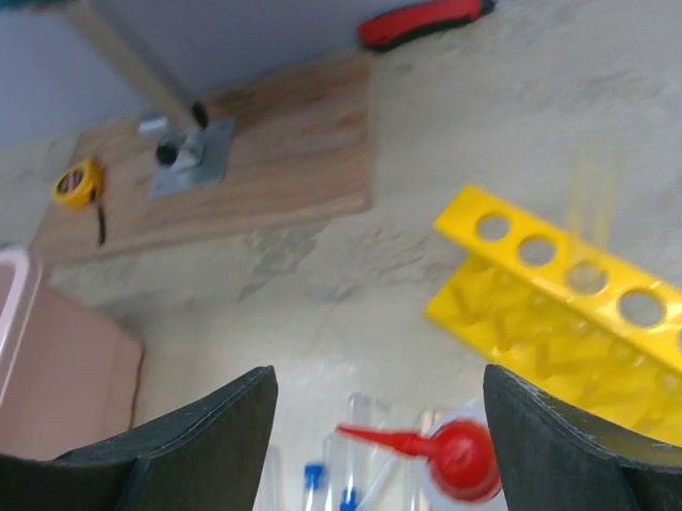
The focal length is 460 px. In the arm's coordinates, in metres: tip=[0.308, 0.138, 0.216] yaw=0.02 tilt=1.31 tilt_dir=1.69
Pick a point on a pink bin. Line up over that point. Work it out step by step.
Pink bin: pixel (33, 361)
Where the gripper would land: (480, 465)
Offset right in the image: about -0.283 m
Offset up in the image: about 0.065 m
Image right, in the arm's axes = (cos(yaw), sin(yaw)) = (cos(0.02), sin(0.02)) = (1.000, 0.020)
Image up, in the arm's axes = (-sin(yaw), cos(yaw)) = (-0.020, 1.000)
Move = offset right * image right + offset up * image up = -0.283 * (1.000, 0.020) + 0.065 * (-0.020, 1.000) = (-0.284, 0.059) m
Target = tip + move = (0.308, 0.138) + (-0.284, 0.059) = (0.024, 0.197) m
Length of the move = sqrt((-0.284)^2 + 0.059^2) = 0.290 m
Already lined up (within 0.02 m)? 0.290 >= 0.02, so no
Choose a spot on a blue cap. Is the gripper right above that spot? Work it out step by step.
Blue cap: pixel (315, 467)
Where the gripper would land: (480, 465)
Offset right in the image: about -0.117 m
Offset up in the image: about 0.003 m
Image right, in the arm's axes = (cos(yaw), sin(yaw)) = (cos(0.02), sin(0.02)) = (1.000, 0.020)
Image up, in the arm's axes = (-sin(yaw), cos(yaw)) = (-0.020, 1.000)
Move = offset right * image right + offset up * image up = -0.117 * (1.000, 0.020) + 0.003 * (-0.020, 1.000) = (-0.117, 0.001) m
Target = tip + move = (0.308, 0.138) + (-0.117, 0.001) = (0.191, 0.139) m
Length of the move = sqrt((-0.117)^2 + 0.001^2) = 0.117 m
Lined up (within 0.02 m)? 0.117 >= 0.02, so no
